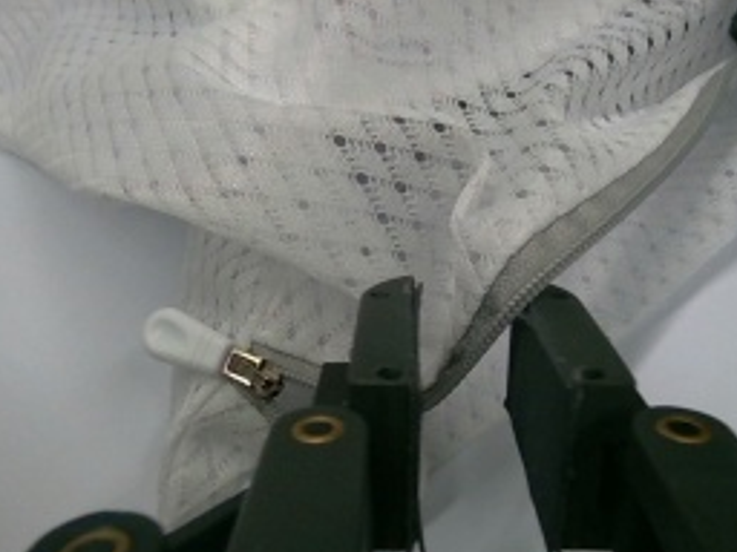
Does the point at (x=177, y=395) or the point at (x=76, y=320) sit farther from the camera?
the point at (x=76, y=320)
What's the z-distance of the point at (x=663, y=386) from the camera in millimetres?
129mm
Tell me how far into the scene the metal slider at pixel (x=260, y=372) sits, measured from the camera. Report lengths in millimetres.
113mm
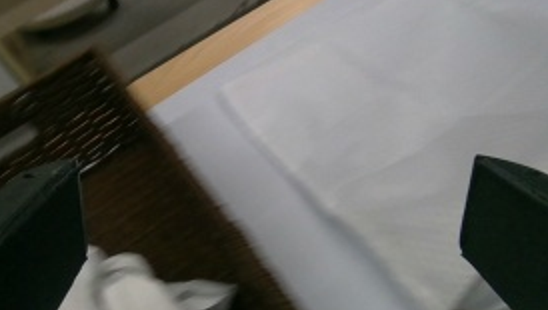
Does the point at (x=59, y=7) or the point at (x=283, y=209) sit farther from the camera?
the point at (x=59, y=7)
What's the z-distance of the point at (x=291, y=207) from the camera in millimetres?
362mm
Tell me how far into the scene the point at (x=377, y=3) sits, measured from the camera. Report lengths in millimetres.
500mm
